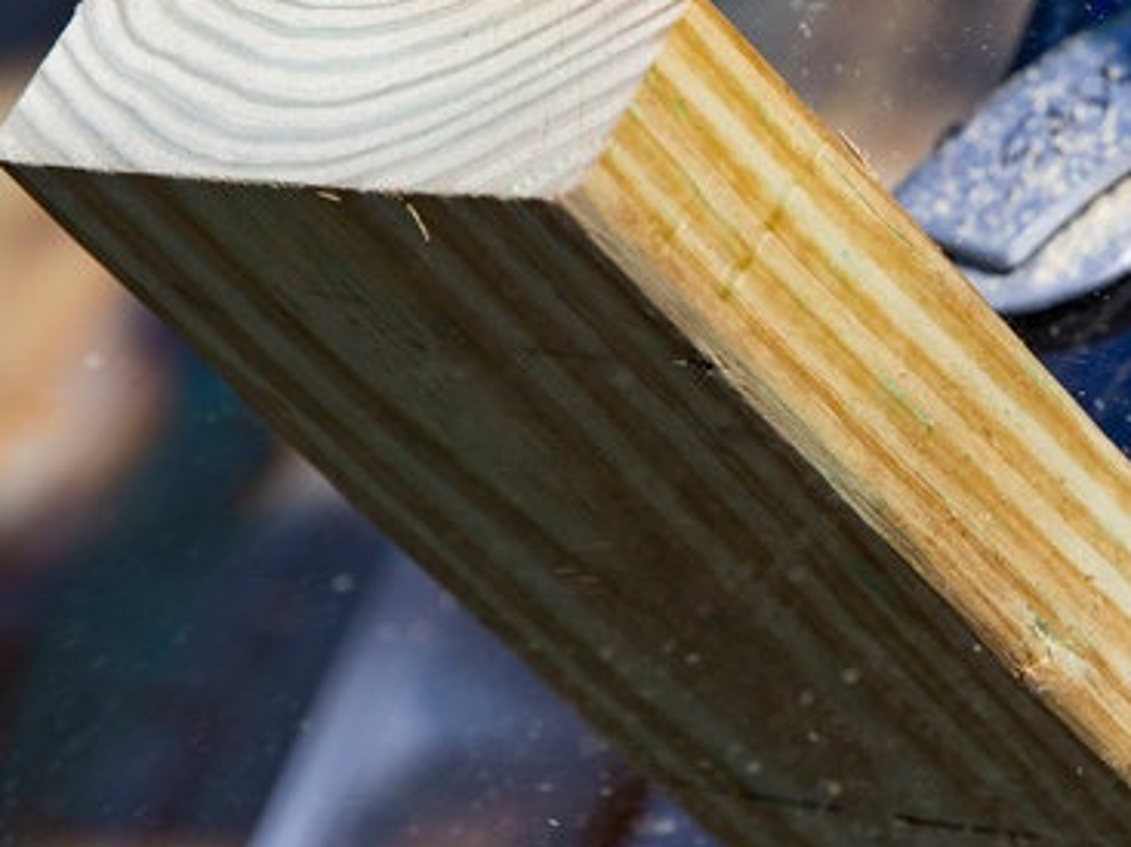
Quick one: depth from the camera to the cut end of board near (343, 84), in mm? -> ~743 mm
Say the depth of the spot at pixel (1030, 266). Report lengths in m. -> ~0.943 m
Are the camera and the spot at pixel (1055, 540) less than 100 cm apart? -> yes
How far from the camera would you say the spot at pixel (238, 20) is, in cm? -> ~77.0 cm
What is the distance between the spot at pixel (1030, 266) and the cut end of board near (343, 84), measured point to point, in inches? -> ~9.6 in
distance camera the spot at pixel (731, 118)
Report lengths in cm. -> ~71.7 cm
